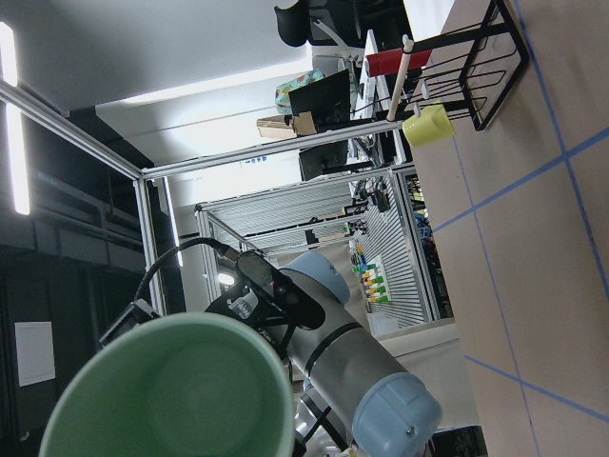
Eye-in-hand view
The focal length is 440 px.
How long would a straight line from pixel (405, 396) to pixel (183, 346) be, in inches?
9.0 inches
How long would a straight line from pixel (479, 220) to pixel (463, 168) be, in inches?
5.0 inches
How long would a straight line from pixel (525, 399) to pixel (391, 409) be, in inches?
30.1 inches
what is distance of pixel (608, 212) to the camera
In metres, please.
0.572 metres
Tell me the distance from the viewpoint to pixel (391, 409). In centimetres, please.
36.9 centimetres
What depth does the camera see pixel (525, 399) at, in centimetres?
96.8 centimetres
